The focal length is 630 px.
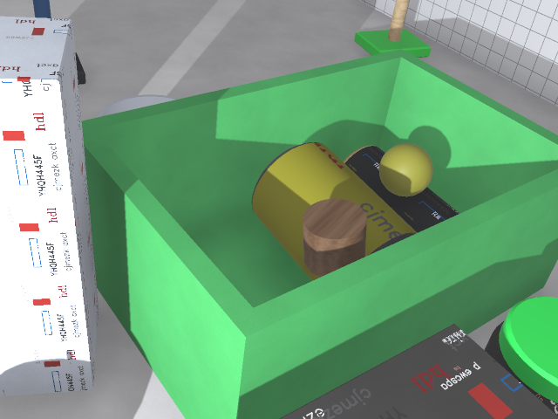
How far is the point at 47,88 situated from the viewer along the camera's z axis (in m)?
0.257

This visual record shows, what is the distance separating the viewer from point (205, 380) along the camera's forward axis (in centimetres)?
32.6

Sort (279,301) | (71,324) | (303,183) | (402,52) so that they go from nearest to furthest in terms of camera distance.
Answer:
1. (279,301)
2. (71,324)
3. (303,183)
4. (402,52)

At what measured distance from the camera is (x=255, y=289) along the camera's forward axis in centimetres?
46.0

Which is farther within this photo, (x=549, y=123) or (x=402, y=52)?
(x=549, y=123)

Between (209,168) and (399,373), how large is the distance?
0.779 feet

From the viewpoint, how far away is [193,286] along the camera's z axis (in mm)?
302

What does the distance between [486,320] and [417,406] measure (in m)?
0.210

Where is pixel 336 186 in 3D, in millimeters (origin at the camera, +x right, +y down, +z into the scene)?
(38, -15, 419)

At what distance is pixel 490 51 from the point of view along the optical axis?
2.723 ft

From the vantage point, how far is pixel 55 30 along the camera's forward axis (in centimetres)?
29.4

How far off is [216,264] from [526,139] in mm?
248

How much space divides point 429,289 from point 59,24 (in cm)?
24.4

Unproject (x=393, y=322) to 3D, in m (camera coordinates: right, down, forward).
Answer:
(0.066, 0.065, 0.359)

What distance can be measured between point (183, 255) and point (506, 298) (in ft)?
0.872

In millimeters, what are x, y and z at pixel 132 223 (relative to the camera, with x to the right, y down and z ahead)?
(-81, 7, 345)

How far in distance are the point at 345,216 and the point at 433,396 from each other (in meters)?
0.121

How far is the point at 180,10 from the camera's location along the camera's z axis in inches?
34.89

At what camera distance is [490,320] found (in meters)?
0.465

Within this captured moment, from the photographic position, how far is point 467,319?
1.424 feet

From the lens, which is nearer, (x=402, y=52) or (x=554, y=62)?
(x=402, y=52)

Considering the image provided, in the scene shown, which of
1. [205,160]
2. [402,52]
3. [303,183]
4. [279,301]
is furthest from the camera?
[402,52]

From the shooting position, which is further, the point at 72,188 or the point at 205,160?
the point at 205,160
